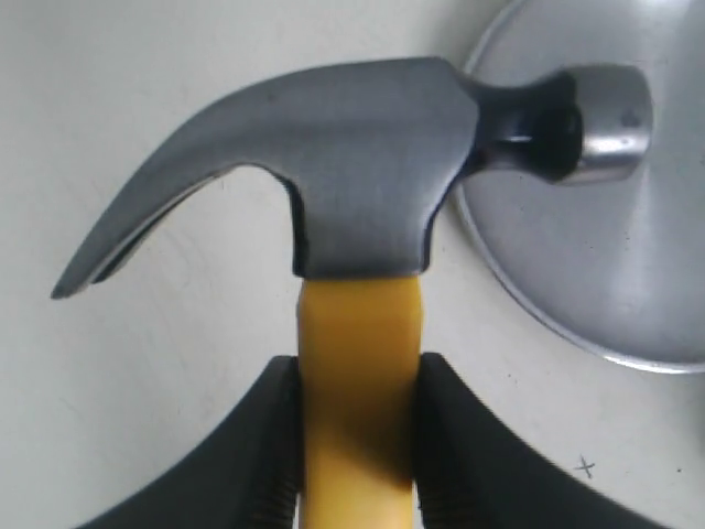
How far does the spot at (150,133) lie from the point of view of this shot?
25.9 centimetres
